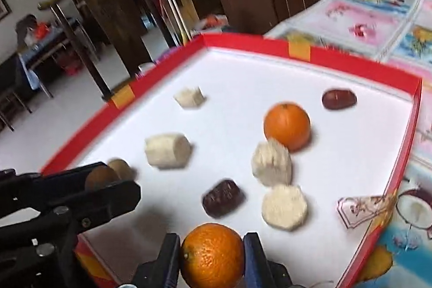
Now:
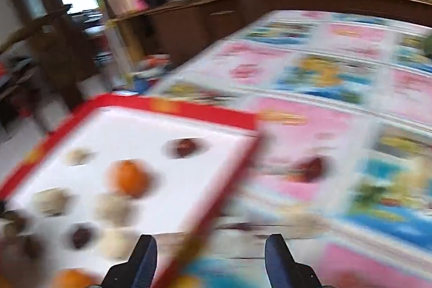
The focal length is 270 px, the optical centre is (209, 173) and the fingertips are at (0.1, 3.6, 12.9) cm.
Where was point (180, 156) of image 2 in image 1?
[331, 109]
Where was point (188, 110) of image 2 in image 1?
[330, 59]
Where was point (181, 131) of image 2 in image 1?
[322, 82]
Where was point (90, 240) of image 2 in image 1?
[244, 203]
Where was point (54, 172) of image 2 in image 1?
[156, 116]
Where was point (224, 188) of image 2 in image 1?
[407, 149]
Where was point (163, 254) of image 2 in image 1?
[374, 221]
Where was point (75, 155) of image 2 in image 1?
[185, 97]
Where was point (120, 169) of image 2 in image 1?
[276, 114]
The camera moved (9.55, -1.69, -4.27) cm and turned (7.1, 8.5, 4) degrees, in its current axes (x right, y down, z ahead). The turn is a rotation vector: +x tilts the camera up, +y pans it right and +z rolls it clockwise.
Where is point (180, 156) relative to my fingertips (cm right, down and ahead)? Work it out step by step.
In image 1: (331, 109)
Lens distortion: too large to triangulate
Depth by eye: about 26.0 cm
Right of the camera = (x - centre x) * depth / focal length = (180 - 209) * 26.0 / 270 = -2.8 cm
Down from the camera = (y - centre y) * depth / focal length = (156 - 173) * 26.0 / 270 = -1.6 cm
Offset = (right, down, depth) - fingertips = (-2.8, -1.6, 26.0) - (0.1, 3.6, 12.9) = (-2.9, -5.2, 13.1) cm
Between the fingers? no
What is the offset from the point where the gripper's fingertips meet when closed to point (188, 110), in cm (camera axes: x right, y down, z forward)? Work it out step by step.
In image 1: (330, 59)
Lens distortion: too large to triangulate
Depth by eye: about 28.5 cm
Right of the camera: about -2.2 cm
Down from the camera: about -6.8 cm
Offset = (right, down, depth) - fingertips = (-2.2, -6.8, 28.5) - (0.1, 3.6, 12.9) = (-2.3, -10.4, 15.6) cm
Between the fingers? no
